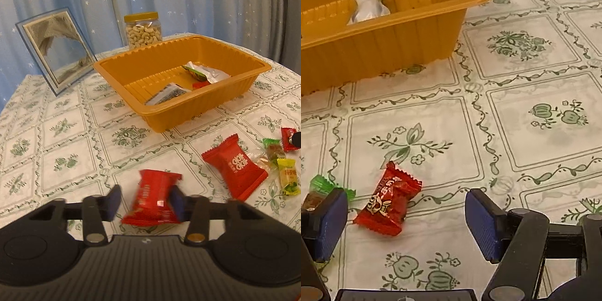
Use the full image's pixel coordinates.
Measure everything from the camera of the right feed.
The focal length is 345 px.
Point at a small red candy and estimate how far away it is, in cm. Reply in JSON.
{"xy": [388, 200], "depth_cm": 17.5}
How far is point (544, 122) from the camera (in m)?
0.210
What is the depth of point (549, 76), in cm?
23.9
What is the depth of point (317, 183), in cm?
19.8
